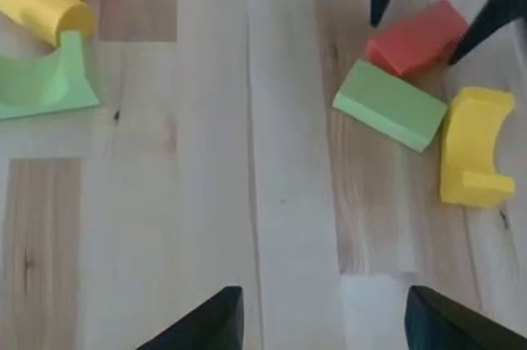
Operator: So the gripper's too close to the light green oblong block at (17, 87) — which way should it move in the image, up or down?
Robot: down
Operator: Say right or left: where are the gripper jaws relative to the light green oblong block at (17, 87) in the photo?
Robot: right
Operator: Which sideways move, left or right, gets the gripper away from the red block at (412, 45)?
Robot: left
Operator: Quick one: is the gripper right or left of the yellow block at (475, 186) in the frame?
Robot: left
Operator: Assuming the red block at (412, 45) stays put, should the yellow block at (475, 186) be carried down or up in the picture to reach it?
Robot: up
